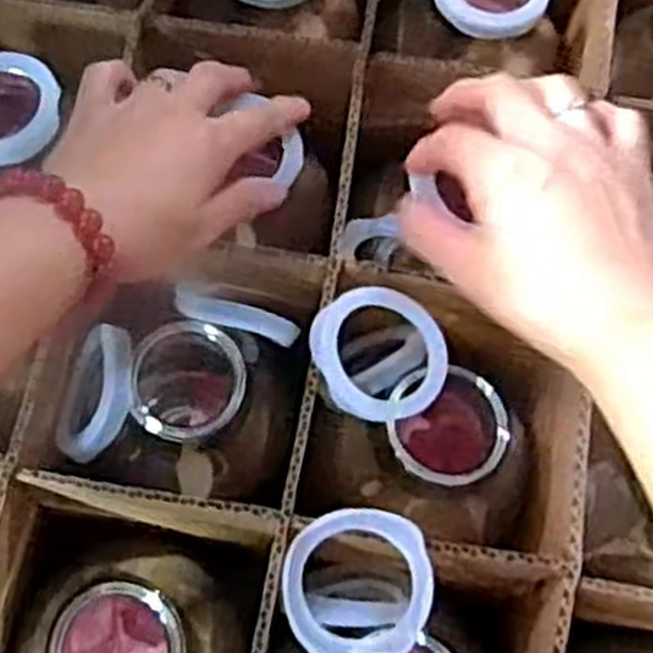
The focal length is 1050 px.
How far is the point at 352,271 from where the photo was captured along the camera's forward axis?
46.5cm

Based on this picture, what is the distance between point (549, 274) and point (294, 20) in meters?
0.233

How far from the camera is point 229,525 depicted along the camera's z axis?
1.400ft

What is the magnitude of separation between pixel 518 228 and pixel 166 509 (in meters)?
0.177

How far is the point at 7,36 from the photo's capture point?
511mm

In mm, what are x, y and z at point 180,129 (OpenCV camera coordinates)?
(-60, -81, 423)

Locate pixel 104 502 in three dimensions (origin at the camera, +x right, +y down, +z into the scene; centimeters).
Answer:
(-9.0, 7.1, 42.8)

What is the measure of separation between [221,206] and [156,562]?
0.158 metres

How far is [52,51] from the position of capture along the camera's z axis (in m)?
0.519

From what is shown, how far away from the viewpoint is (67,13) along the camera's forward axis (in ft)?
1.682

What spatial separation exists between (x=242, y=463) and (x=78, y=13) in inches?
9.35

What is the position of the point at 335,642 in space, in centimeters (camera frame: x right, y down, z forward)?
(0.2, 11.9, 41.5)

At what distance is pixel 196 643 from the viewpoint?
46.2 cm

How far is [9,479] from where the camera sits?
41.9 centimetres

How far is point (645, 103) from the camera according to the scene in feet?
1.868

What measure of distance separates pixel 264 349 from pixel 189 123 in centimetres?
11.9

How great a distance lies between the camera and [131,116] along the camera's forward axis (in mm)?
433
